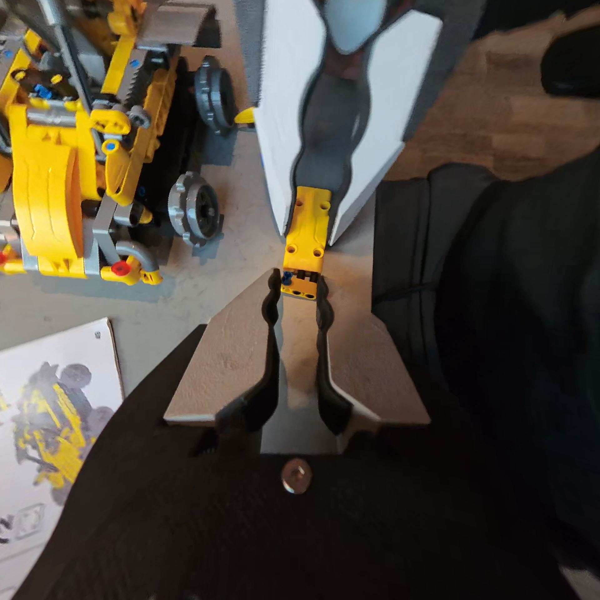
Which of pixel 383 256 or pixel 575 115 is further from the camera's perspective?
pixel 575 115

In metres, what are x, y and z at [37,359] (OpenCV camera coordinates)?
(-0.149, 0.034, 0.143)

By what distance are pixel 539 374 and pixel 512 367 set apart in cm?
1.7

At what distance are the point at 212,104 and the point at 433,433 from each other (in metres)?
0.194

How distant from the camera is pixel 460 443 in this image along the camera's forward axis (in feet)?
0.193

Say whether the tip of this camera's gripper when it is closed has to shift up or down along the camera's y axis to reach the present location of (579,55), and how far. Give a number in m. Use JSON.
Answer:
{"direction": "up", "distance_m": 0.228}

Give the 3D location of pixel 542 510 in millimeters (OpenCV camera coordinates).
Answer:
(180, 156, 187)

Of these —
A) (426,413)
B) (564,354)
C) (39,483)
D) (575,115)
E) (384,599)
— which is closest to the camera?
(384,599)

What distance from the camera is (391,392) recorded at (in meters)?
0.070

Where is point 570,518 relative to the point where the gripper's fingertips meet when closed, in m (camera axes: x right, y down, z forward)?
(0.185, 0.164, 0.019)

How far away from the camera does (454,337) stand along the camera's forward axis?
0.742 ft

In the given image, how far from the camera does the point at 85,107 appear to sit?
0.355 feet

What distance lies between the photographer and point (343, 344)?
0.283 feet

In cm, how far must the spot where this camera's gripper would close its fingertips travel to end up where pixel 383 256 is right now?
16.2

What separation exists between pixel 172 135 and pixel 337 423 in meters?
0.180

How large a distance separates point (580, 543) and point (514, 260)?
0.668 ft

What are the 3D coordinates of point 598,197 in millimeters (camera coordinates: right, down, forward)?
(183, -63, 154)

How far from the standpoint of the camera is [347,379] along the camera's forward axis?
0.242 feet

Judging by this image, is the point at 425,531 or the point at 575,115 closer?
the point at 425,531

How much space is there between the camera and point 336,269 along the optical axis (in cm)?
15.8

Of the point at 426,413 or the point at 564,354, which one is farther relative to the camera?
the point at 564,354

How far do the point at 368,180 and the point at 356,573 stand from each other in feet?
0.457

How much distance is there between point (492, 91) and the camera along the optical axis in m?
1.044

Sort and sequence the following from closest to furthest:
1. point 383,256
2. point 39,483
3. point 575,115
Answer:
point 39,483
point 383,256
point 575,115

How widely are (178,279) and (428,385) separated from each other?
0.476 feet

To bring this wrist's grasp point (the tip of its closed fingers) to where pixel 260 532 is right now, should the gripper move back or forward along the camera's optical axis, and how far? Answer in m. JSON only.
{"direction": "back", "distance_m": 0.109}

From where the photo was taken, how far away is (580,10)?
0.652ft
